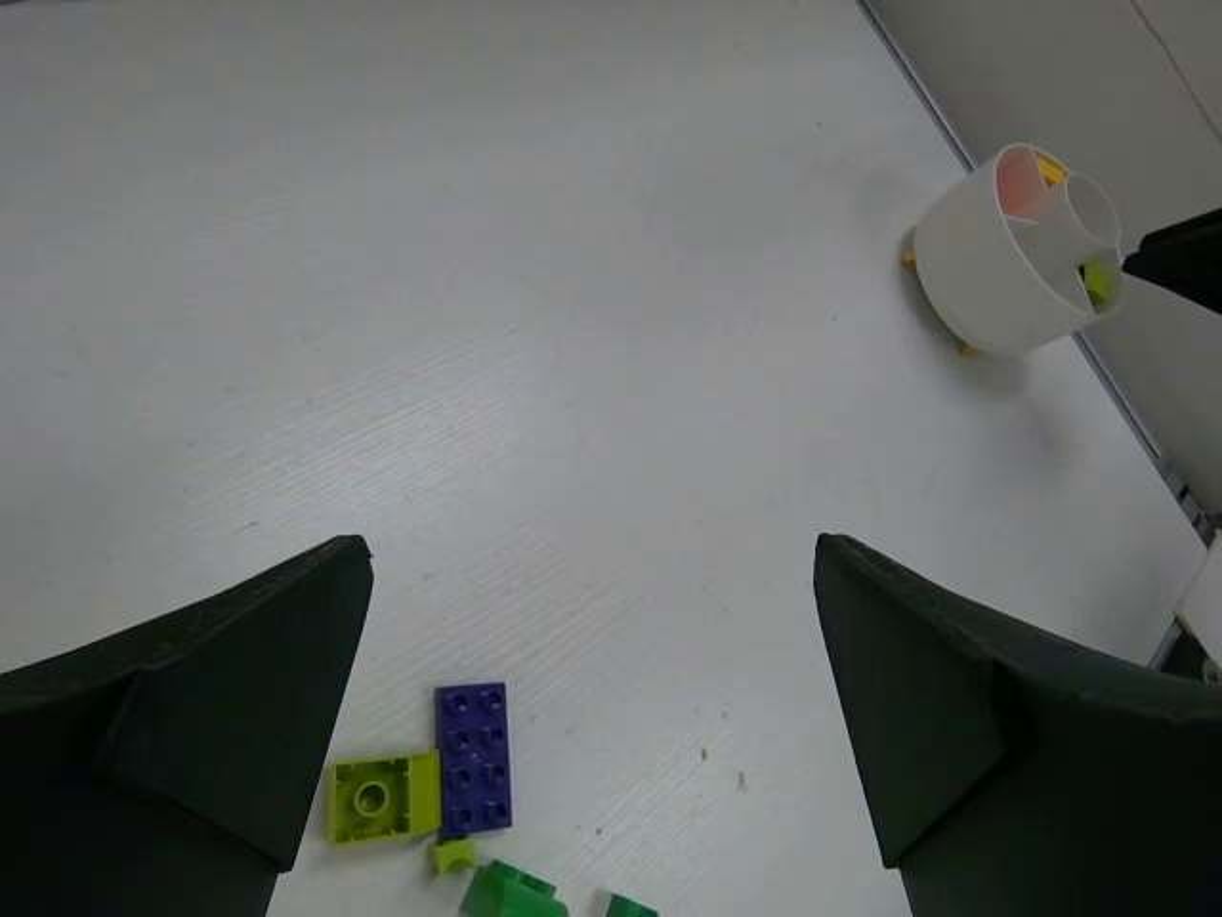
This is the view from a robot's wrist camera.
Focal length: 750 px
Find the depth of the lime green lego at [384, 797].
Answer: ~0.303 metres
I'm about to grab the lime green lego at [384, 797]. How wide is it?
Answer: ~0.043 metres
